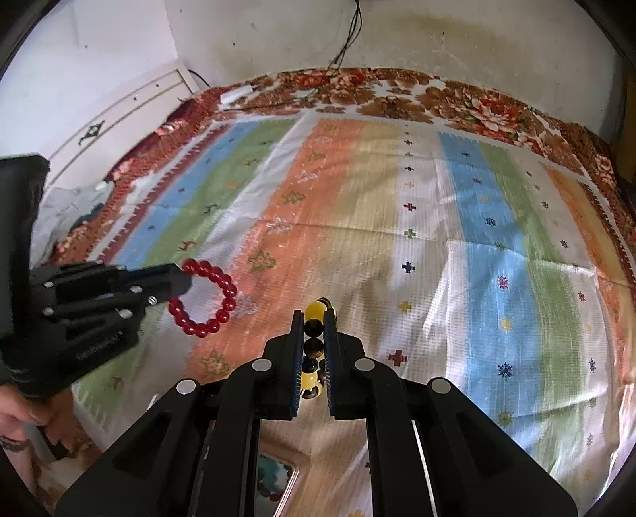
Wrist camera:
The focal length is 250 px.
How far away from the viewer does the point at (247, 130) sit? 608 mm
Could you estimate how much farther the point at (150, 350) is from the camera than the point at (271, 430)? 54 mm
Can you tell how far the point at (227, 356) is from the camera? 248 mm
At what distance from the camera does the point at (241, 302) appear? 290 mm
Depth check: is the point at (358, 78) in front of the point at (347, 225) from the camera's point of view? No
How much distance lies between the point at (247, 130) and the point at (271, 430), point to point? 696 mm
